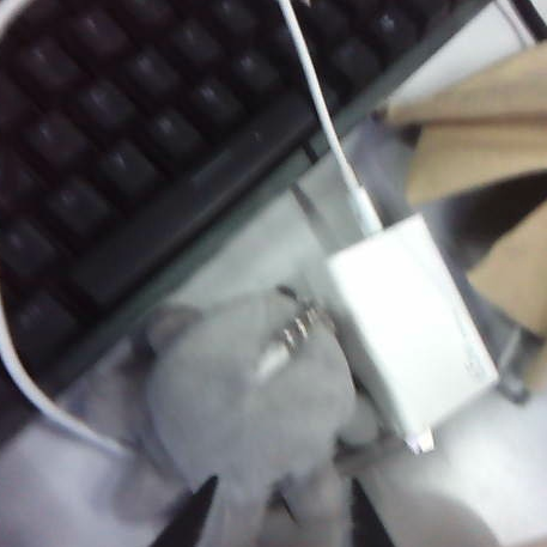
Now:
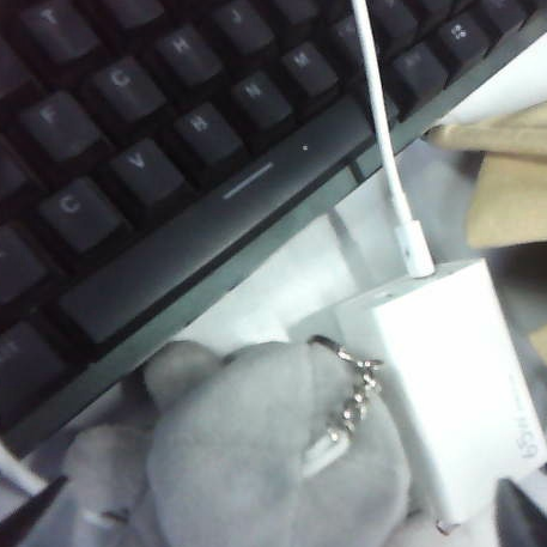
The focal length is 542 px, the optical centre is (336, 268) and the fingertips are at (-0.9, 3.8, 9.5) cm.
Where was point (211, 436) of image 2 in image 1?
[187, 360]
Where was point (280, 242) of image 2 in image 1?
[248, 216]
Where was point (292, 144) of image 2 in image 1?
[245, 133]
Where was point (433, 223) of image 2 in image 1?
[391, 192]
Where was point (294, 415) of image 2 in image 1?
[248, 338]
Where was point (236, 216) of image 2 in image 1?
[204, 196]
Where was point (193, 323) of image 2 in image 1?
[183, 290]
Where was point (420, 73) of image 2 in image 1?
[355, 62]
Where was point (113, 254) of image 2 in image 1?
[107, 235]
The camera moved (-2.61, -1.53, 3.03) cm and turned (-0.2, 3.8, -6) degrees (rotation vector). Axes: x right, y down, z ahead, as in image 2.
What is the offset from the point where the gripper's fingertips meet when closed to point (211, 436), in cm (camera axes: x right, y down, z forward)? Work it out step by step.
Match in image 1: (187, 360)
Lens distortion: small
Corrected for the turn = (187, 360) rotated by (0.2, -3.8, 6) degrees = (139, 342)
Disparity in y = 342 - 436 = -94 px
Pixels from centre = 342 - 268 = 74 px
Depth = (focal length * move down - pixels from centre * move ahead) / disparity = (542 * (-1.53) - 74 * 3.03) / (-94) = (-829.26 - 224.22) / (-94) = -1053.48 / (-94) = 11.2 cm
Right of the camera = (x - centre x) * depth / focal length = (211 - 336) * 11.2 / 542 = -2.6 cm
Down from the camera = (y - centre y) * depth / focal length = (436 - 268) * 11.2 / 542 = 3.5 cm
Offset = (right, down, depth) - fingertips = (-2.6, 3.5, 11.2) - (-0.9, 3.8, 9.5) = (-1.7, -0.3, 1.7) cm
Between the fingers? no
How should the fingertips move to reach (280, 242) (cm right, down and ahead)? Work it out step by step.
Match in image 1: (248, 216)
Lens distortion: small
Corrected for the turn = (248, 216) rotated by (0.2, -3.8, 6) degrees = (217, 202)
Disparity in x = 217 - 280 = -63 px
Pixels from centre = 217 - 336 = -119 px
Depth = (focal length * move right - pixels from centre * move ahead) / disparity = (542 * (-2.61) - (-119) * 3.03) / (-63) = (-1414.62 - (-360.57)) / (-63) = -1054.05 / (-63) = 16.7 cm
Right of the camera = (x - centre x) * depth / focal length = (280 - 336) * 16.7 / 542 = -1.7 cm
Down from the camera = (y - centre y) * depth / focal length = (242 - 268) * 16.7 / 542 = -0.8 cm
Offset = (right, down, depth) - fingertips = (-1.7, -0.8, 16.7) - (-0.9, 3.8, 9.5) = (-0.8, -4.6, 7.2) cm
Between the fingers? no
